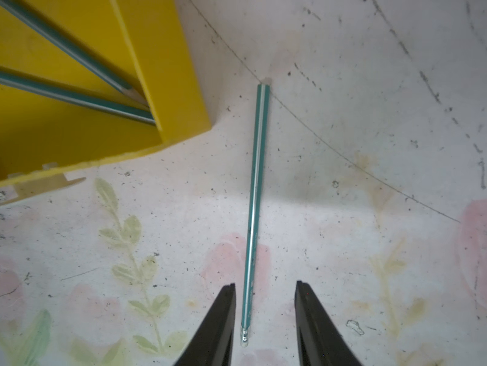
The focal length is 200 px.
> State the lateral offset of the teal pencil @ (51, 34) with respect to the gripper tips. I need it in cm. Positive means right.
-12.1
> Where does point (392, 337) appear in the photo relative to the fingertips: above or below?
below
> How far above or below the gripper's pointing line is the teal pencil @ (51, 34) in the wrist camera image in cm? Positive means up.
10.4
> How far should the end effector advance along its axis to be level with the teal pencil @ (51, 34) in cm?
7.4
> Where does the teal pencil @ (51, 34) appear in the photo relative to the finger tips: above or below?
above
